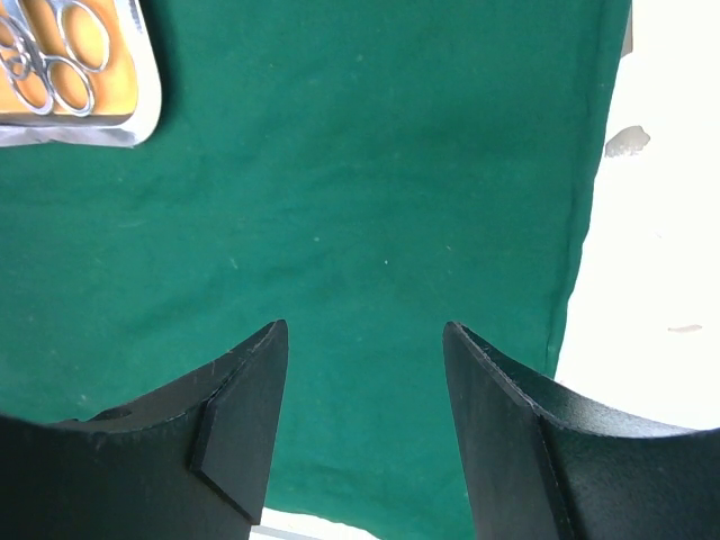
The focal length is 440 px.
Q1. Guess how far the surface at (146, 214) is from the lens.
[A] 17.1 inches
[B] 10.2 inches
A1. B

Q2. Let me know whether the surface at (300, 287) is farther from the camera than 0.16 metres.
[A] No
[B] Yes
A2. B

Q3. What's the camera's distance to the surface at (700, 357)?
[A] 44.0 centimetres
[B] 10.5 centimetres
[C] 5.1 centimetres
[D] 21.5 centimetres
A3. D

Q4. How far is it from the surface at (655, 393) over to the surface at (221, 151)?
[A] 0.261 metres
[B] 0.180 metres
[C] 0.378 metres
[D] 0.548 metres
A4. A

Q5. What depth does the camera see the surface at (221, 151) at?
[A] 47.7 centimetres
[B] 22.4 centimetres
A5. B

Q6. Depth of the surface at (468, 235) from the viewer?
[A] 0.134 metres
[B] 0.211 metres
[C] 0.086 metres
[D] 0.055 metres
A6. B

